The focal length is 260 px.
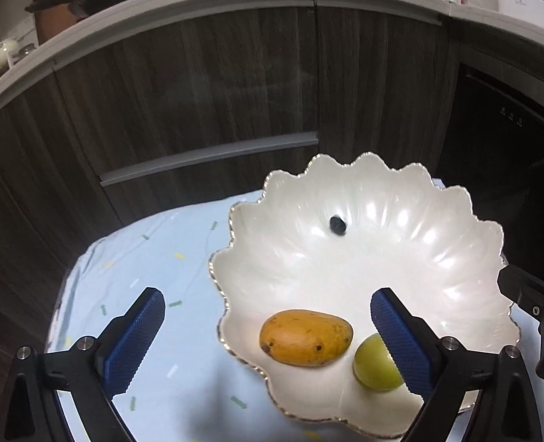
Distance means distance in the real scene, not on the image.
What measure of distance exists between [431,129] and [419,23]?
32.5cm

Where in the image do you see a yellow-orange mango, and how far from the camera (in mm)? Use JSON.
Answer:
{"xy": [306, 336], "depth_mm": 165}

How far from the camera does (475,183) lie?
0.523 metres

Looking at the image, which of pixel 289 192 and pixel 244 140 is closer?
pixel 289 192

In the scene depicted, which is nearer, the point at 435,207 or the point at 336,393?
the point at 336,393

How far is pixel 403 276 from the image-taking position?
0.239m

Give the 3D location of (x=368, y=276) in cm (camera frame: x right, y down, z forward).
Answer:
(9.9, 5.8, 24.6)

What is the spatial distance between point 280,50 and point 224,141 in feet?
0.808

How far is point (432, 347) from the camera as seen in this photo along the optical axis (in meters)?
0.063

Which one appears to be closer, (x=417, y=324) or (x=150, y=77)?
(x=417, y=324)

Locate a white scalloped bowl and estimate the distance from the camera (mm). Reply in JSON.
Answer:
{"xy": [396, 234], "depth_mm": 274}

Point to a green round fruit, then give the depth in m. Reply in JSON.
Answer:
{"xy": [375, 363], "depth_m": 0.145}

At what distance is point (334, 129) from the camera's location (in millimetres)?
593

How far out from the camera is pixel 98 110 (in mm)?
439

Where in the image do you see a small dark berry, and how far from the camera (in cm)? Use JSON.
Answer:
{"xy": [338, 225], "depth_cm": 27.9}

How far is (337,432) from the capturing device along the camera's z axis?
0.146 metres

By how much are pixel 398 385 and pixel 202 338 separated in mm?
173

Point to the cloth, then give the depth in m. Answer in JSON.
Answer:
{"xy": [154, 251], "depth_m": 0.291}

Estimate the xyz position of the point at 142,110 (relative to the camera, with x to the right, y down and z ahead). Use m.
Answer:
(-0.283, -0.242, 0.470)

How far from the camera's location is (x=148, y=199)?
63.1cm

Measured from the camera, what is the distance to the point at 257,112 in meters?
0.534

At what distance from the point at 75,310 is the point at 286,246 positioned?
264 millimetres
